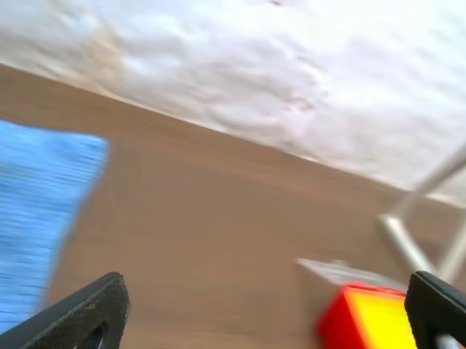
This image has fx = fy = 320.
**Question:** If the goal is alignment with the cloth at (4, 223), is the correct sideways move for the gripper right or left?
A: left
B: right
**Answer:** A

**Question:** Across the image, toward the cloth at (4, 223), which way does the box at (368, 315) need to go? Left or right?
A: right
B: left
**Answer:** B

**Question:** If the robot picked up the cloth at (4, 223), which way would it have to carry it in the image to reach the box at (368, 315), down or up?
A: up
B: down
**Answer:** B

